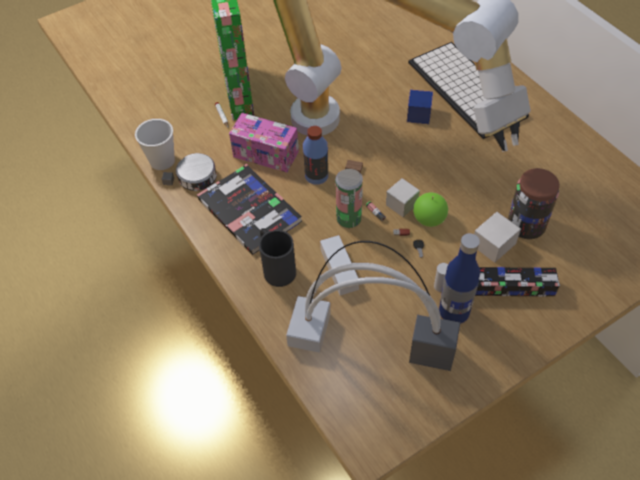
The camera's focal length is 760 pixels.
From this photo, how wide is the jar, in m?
Approximately 0.08 meters.
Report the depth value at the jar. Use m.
Approximately 1.45 meters.
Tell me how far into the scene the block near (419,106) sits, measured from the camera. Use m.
Approximately 1.70 meters.
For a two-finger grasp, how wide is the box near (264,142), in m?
Approximately 0.10 meters.
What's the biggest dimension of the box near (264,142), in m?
Approximately 0.15 meters.
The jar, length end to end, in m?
Approximately 0.15 meters.
